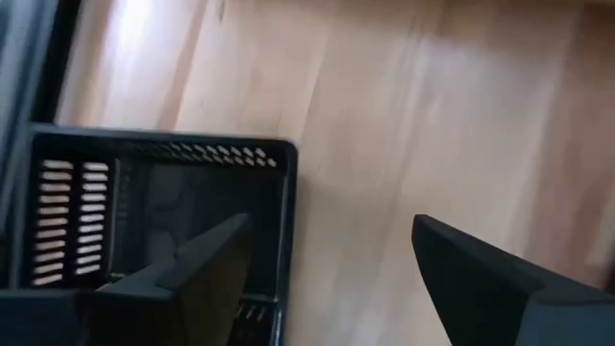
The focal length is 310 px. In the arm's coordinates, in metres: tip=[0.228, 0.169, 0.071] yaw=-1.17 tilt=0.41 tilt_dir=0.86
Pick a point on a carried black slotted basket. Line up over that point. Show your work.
Carried black slotted basket: at (125, 191)
Where the gripper would land: (352, 207)
Offset right in the image ≈ -0.161 m
Offset up in the image ≈ 0.010 m
Image right, in the arm's axes = (cos(yaw), sin(yaw)) = (cos(-1.17), sin(-1.17)) = (0.390, -0.921)
Image up, in the arm's axes = (-sin(yaw), cos(yaw)) = (0.921, 0.390)
Move = offset right × image right + offset up × image up = -0.161 × (0.390, -0.921) + 0.010 × (0.921, 0.390) = (-0.054, 0.152) m
Goal = tip + move = (0.228, 0.169) + (-0.054, 0.152) = (0.174, 0.321) m
Length of the move = √((-0.054)² + 0.152²) = 0.161 m
Lined up already (within 0.02 m)? 0.161 ≥ 0.02, so no
